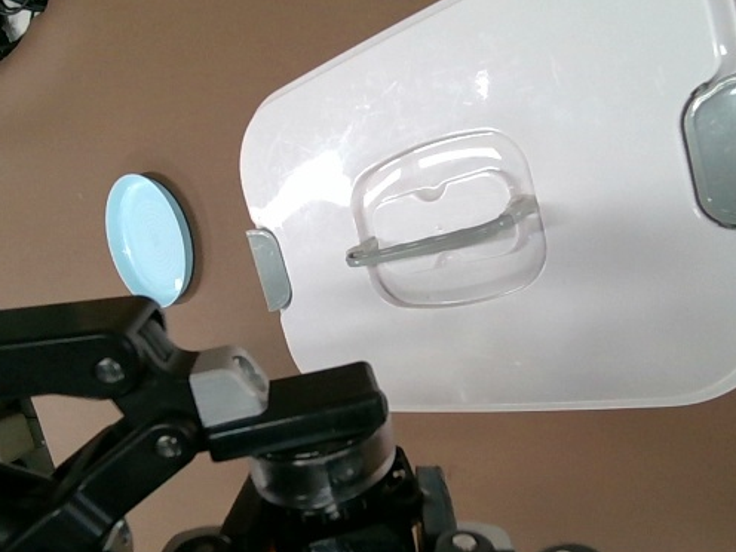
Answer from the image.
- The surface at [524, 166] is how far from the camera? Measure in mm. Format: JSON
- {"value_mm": 305}
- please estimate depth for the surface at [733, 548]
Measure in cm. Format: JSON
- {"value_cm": 43}
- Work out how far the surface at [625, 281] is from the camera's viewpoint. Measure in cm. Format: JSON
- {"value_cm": 29}
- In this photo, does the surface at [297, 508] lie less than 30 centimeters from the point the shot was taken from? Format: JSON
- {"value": true}
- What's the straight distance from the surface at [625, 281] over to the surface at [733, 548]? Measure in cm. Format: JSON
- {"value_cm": 29}
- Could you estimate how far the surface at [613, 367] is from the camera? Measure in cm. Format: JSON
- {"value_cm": 30}
